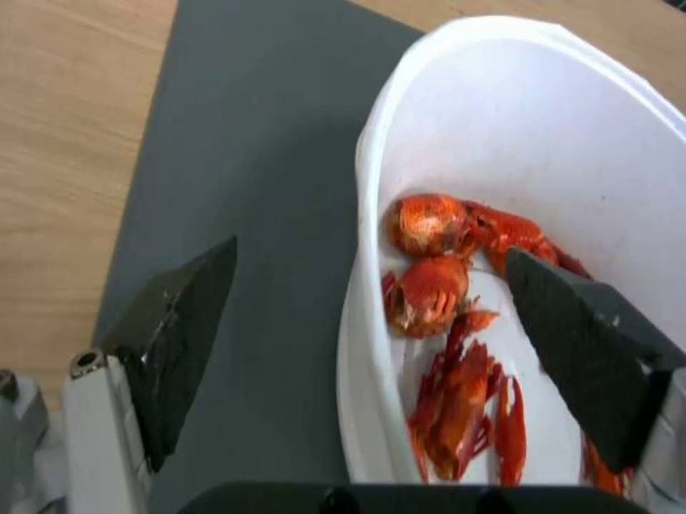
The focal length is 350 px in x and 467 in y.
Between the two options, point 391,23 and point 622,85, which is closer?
point 622,85

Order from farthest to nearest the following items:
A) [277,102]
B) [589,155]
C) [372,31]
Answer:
[372,31] > [277,102] > [589,155]

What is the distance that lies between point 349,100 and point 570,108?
5.58 inches

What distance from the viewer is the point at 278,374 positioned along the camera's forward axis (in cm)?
17.6

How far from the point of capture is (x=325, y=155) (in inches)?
9.23

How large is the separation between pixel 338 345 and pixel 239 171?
0.098 metres

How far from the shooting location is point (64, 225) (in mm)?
169

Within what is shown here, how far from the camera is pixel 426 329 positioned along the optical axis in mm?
180

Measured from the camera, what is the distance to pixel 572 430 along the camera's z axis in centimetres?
20.1

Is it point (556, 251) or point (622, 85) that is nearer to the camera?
point (622, 85)

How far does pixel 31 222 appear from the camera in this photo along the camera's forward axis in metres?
0.165

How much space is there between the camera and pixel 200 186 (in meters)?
0.198

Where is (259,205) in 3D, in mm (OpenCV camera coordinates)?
(-49, -23, 206)

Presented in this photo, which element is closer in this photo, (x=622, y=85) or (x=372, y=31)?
(x=622, y=85)

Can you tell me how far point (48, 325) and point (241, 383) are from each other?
8.6 centimetres

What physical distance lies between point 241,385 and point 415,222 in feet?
0.361

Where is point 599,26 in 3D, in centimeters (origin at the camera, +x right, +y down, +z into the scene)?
(34.7, -23.4, 46.5)

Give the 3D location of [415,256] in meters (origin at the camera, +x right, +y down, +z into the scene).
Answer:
(0.041, -0.001, 0.197)

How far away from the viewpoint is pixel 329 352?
0.188 meters

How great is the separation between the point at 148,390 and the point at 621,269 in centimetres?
24.6

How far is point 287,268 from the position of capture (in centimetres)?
19.8

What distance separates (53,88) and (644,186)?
330 mm

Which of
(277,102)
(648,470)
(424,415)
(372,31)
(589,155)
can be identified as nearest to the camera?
(648,470)
